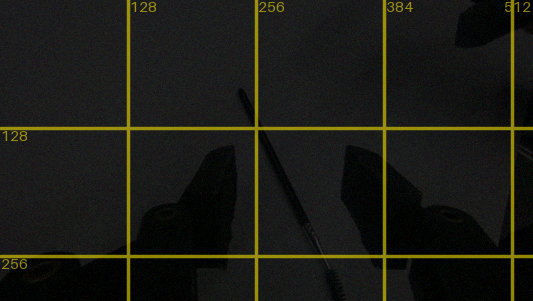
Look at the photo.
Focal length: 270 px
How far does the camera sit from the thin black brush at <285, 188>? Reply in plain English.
The depth is 18.6 centimeters.
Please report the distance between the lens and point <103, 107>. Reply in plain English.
Somewhere near 19.4 centimeters.
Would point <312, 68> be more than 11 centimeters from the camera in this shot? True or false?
True
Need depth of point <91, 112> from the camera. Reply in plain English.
About 19.1 centimeters from the camera.
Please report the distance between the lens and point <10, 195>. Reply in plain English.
Approximately 15.9 centimeters.
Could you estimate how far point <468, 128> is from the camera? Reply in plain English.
Close to 24.1 centimeters.
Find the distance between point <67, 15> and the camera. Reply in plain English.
Somewhere near 22.7 centimeters.
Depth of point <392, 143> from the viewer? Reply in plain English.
Approximately 22.1 centimeters.
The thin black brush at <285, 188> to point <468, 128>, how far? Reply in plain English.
Somewhere around 18.1 centimeters.
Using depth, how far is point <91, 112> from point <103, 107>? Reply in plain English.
It's about 0.9 centimeters.
